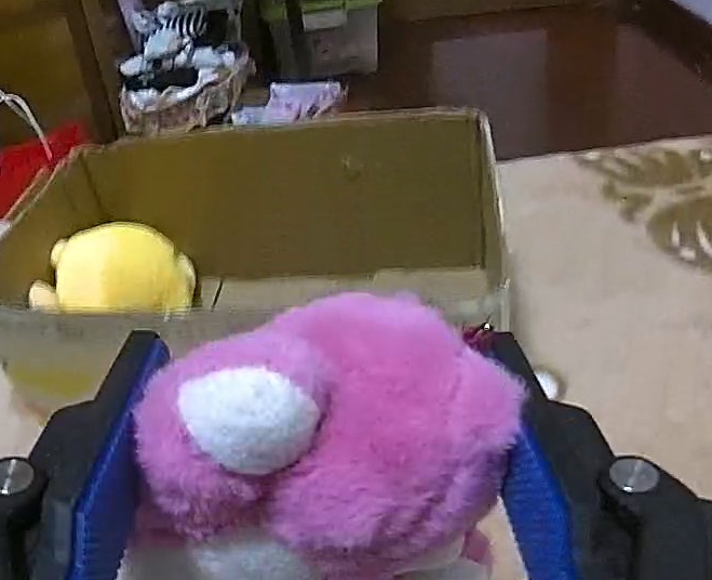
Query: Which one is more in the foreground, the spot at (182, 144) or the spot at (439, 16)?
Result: the spot at (182, 144)
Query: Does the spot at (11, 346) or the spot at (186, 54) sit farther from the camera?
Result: the spot at (186, 54)
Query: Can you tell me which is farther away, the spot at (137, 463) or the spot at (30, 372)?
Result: the spot at (30, 372)
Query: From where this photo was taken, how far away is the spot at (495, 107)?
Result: 1.525 m
